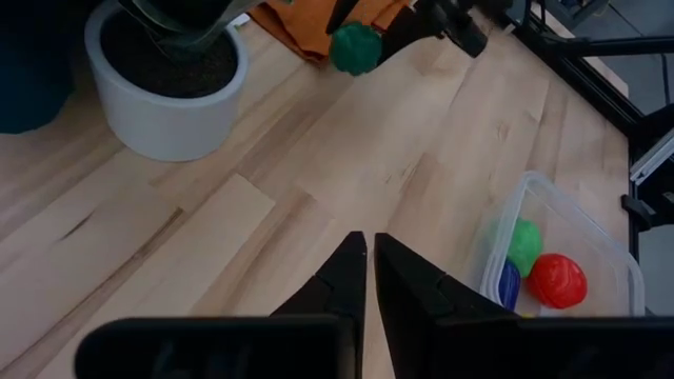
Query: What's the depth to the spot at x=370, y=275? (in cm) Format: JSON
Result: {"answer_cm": 29.6}
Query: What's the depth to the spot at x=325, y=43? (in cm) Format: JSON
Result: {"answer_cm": 37.4}
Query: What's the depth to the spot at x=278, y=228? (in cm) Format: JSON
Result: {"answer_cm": 27.7}
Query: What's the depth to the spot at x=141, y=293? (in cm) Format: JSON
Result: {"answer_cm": 22.2}
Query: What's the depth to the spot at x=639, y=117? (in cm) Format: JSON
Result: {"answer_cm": 61.7}
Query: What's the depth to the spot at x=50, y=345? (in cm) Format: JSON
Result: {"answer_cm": 19.5}
